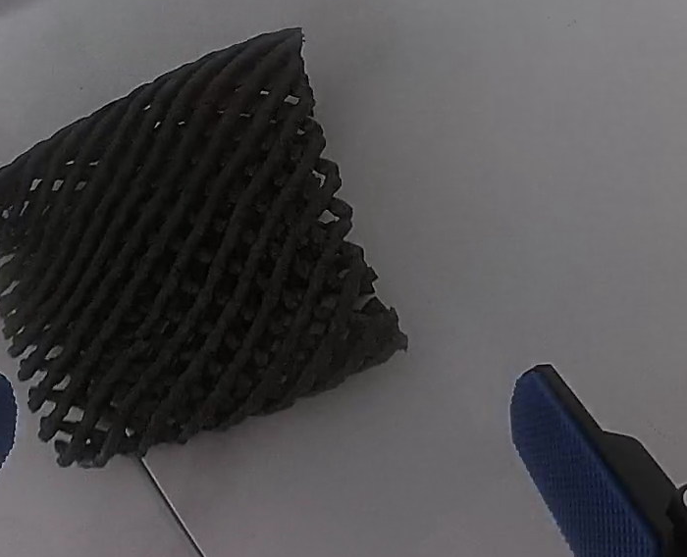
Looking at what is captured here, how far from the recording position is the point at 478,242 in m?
0.195

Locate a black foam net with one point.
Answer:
(185,244)

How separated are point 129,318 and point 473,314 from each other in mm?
107

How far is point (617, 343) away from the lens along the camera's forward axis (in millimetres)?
188

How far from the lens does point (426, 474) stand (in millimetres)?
183

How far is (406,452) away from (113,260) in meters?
0.109

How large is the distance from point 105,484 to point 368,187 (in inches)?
5.29

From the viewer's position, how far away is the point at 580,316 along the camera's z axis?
190 millimetres

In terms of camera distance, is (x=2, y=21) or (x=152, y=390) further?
(x=2, y=21)

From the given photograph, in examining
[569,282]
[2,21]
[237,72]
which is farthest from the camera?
[2,21]

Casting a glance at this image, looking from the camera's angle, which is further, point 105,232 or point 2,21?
point 2,21

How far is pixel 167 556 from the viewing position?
0.181m

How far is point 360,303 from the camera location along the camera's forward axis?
17.6 centimetres

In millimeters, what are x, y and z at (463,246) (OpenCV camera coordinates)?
(39, -10, 195)

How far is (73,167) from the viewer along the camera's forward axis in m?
0.176

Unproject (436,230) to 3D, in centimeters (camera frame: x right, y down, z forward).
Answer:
(3.0, -1.5, 19.6)

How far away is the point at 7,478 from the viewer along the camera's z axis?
0.610ft

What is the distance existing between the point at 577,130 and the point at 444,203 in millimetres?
57
